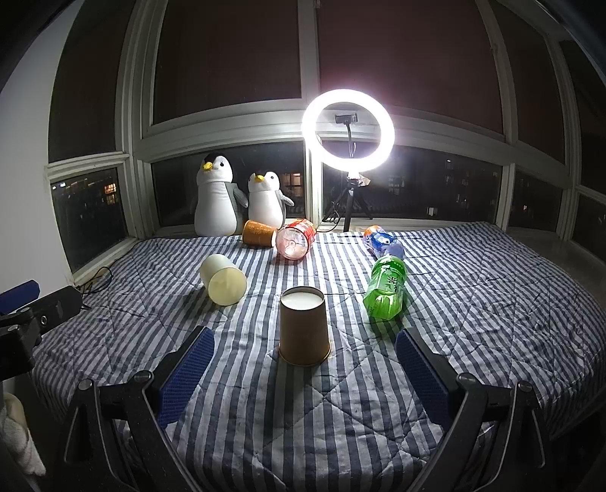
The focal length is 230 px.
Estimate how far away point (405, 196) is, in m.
0.833
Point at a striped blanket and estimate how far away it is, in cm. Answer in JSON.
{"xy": [261, 422], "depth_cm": 20.7}
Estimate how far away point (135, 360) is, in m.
0.264
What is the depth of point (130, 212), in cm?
75.9
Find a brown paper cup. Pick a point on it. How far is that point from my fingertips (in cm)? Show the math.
Where the fingertips would meet: pixel (307, 325), depth ≈ 12.9 cm
Brown paper cup: pixel (303, 327), depth ≈ 26.4 cm
Ahead = object depth − fingertip depth = 26.4 − 12.9 = 13.5 cm
Right of the fingertips ≈ -0.3 cm
Down from the fingertips ≈ 4.0 cm
Straight-line distance = √(ahead² + right² + down²) = √(13.5² + (-0.3)² + 4.0²) = 14.1 cm
